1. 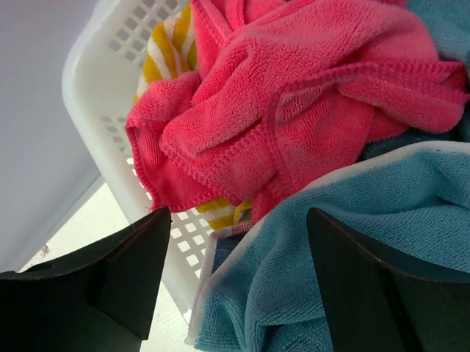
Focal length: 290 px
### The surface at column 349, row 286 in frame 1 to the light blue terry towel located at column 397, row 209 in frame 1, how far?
67 millimetres

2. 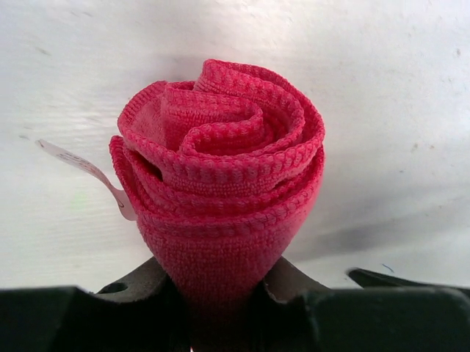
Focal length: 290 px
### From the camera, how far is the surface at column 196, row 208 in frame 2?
71 millimetres

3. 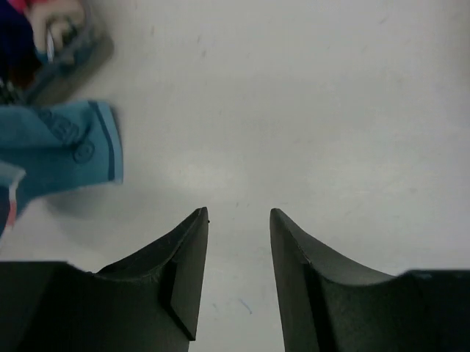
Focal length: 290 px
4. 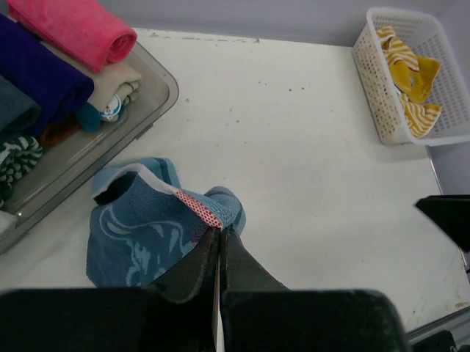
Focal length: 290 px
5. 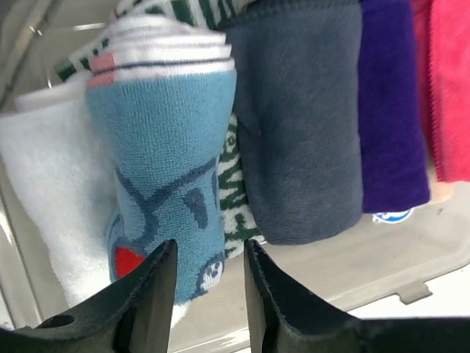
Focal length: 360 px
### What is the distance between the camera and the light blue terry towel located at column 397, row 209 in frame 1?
142 millimetres

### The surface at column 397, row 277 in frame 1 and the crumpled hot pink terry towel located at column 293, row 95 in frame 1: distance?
79 millimetres

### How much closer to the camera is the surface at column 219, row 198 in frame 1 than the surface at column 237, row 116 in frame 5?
34 millimetres

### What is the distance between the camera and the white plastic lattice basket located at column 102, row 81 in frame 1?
214 millimetres

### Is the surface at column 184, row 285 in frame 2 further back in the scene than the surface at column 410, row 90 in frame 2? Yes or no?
No

